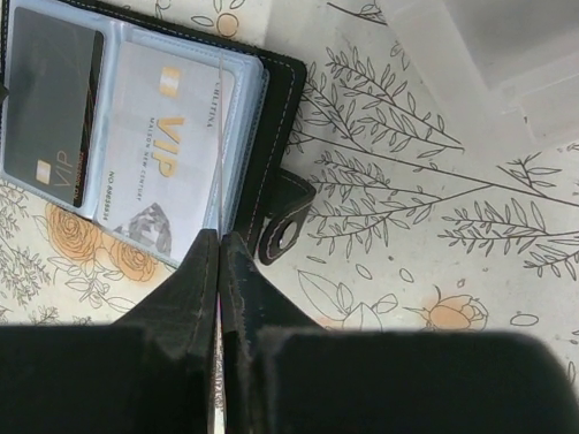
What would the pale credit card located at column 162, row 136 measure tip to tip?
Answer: 8.6 centimeters
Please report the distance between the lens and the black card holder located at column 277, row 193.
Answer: 19.6 centimeters
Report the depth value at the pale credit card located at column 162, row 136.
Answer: 20.7 centimeters
